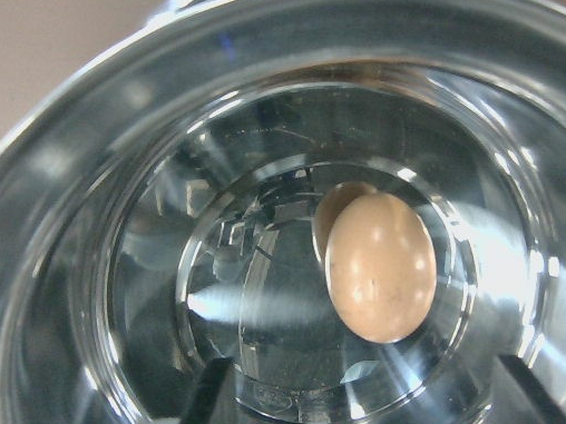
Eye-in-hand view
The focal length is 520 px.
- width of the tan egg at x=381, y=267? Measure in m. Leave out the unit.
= 0.043
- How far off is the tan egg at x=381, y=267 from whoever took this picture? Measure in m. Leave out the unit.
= 0.196
